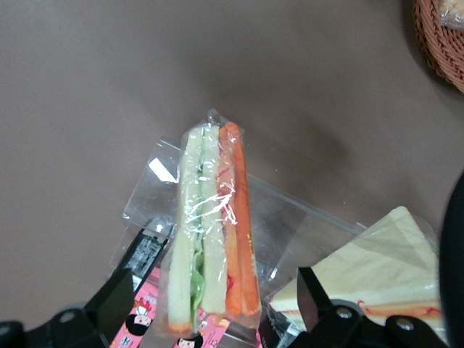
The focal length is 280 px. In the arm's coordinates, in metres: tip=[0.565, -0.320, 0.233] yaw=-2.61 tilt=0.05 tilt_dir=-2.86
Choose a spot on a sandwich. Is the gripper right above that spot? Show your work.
Sandwich: pixel (214, 231)
Going straight down, the gripper lands at: (217, 267)
Error right in the picture ≈ -0.003 m
Error up in the picture ≈ 0.015 m
Picture right, in the arm's axes = (cos(yaw), sin(yaw)) = (cos(-2.61), sin(-2.61)) = (-0.862, -0.507)
Picture up, in the arm's axes = (-sin(yaw), cos(yaw)) = (0.507, -0.862)
Move = error right * picture right + error up * picture up = -0.003 * (-0.862, -0.507) + 0.015 * (0.507, -0.862) = (0.010, -0.011) m
Goal = tip + move = (0.565, -0.320) + (0.010, -0.011) = (0.575, -0.331) m
Length of the move = sqrt(0.010^2 + (-0.011)^2) = 0.015 m
Lined up (within 0.02 m)? 0.015 < 0.02, so yes
